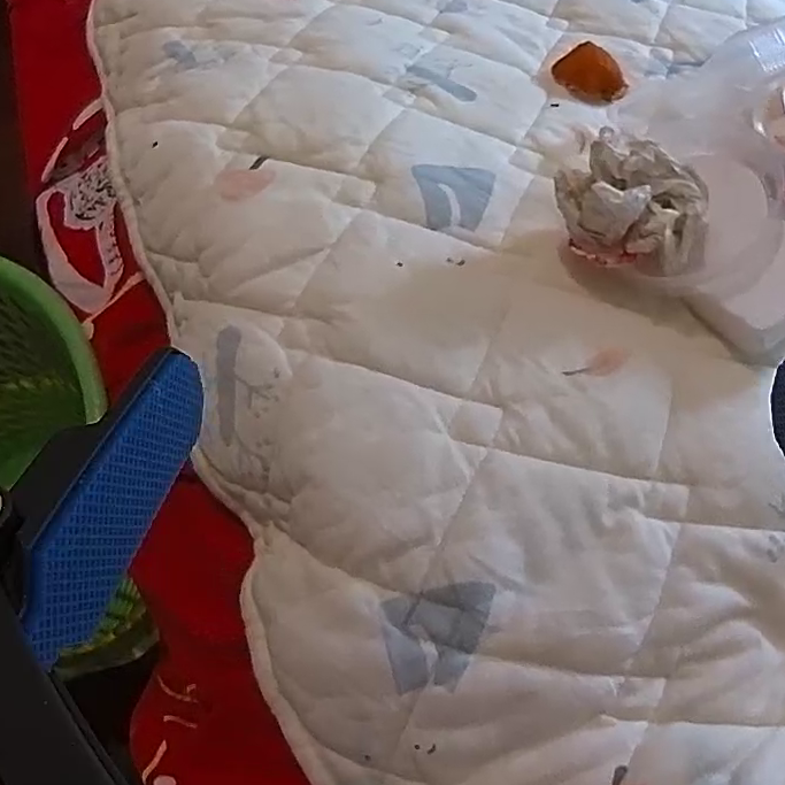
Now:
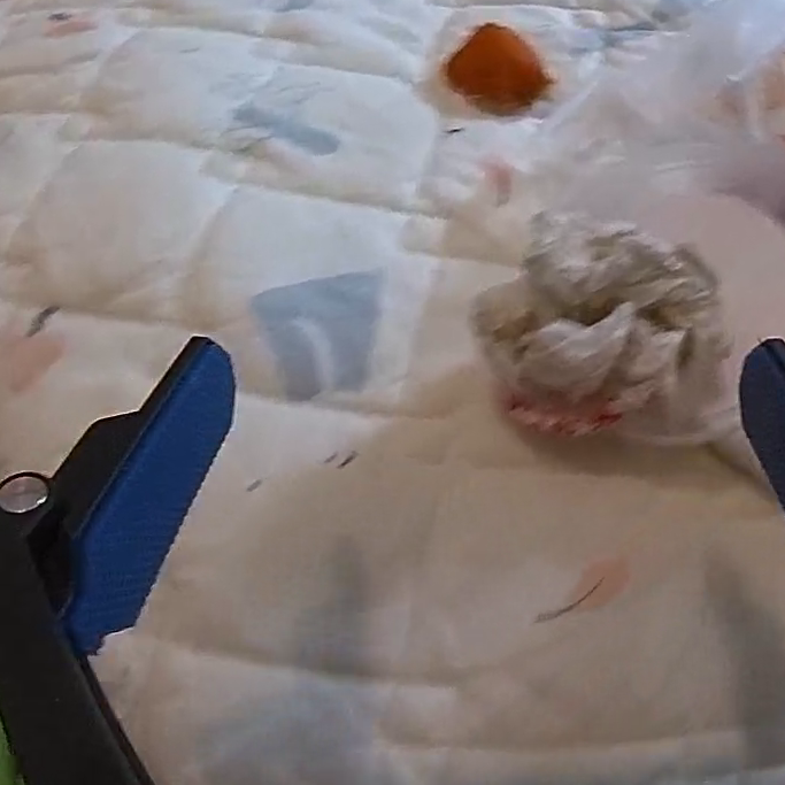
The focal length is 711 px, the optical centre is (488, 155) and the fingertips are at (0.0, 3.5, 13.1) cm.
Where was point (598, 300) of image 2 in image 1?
[631, 179]
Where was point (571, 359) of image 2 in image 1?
[609, 203]
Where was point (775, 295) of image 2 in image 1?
[747, 216]
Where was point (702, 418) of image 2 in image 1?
[688, 279]
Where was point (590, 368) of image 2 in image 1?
[619, 215]
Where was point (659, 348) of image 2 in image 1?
[663, 216]
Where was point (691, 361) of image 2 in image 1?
[683, 235]
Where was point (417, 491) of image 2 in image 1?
[501, 289]
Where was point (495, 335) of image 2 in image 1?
[566, 193]
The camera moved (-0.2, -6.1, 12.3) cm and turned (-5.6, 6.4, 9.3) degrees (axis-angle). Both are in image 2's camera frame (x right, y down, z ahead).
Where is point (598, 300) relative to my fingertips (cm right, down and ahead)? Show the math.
Match in image 1: (631, 179)
Lens distortion: small
With the camera's turn undone = (631, 179) rotated by (5.6, -6.4, -9.3) degrees = (547, 93)
Disparity in y = 93 − 300 = -207 px
Pixels from centre = 93 − 155 = -62 px
Depth = (focal length × move down − pixels from centre × move ahead) ÷ disparity = (711 × (-6.1) − (-62) × 12.3) ÷ (-207) = (-4337.1 − (-762.6)) ÷ (-207) = -3574.5 ÷ (-207) = 17.3 cm
Right of the camera = (x − centre x) × depth ÷ focal length = (598 − 488) × 17.3 ÷ 711 = 2.7 cm
Down from the camera = (y − centre y) × depth ÷ focal length = (300 − 155) × 17.3 ÷ 711 = 3.5 cm
From the fingertips = (right, down, depth) − fingertips = (2.7, 3.5, 17.3) − (0.0, 3.5, 13.1) = (2.7, 0.0, 4.2) cm
Between the fingers? no
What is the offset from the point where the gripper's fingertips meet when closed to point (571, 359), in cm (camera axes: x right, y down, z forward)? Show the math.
Match in image 1: (609, 203)
Lens distortion: small
With the camera's turn undone = (609, 203) rotated by (5.6, -6.4, -9.3) degrees = (529, 120)
Disparity in y = 120 − 359 = -239 px
Pixels from centre = 120 − 155 = -35 px
Depth = (focal length × move down − pixels from centre × move ahead) ÷ disparity = (711 × (-6.1) − (-35) × 12.3) ÷ (-239) = (-4337.1 − (-430.5)) ÷ (-239) = -3906.6 ÷ (-239) = 16.3 cm
Right of the camera ≈ 2.0 cm
Down from the camera ≈ 4.9 cm
From the fingertips = (right, down, depth) − fingertips = (2.0, 4.9, 16.3) − (0.0, 3.5, 13.1) = (2.0, 1.4, 3.2) cm
Between the fingers? no
